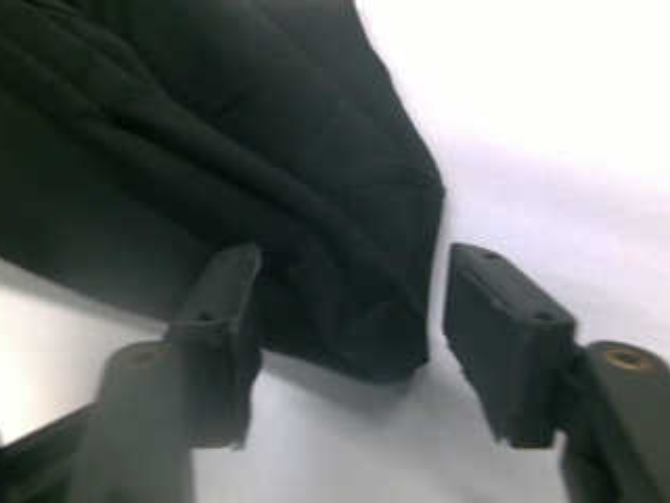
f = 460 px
The range from the camera to point x=116, y=403 is 59 millimetres.
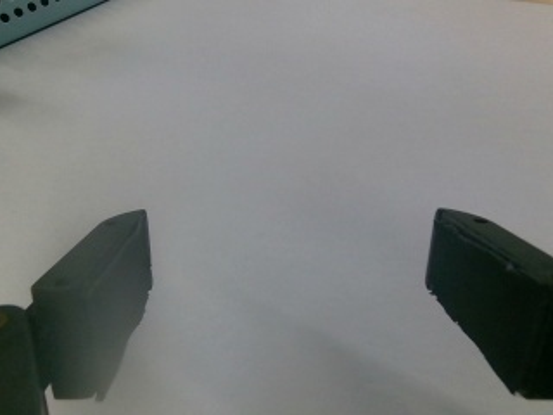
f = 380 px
The range from the camera to point x=2, y=215 is 203 millimetres.
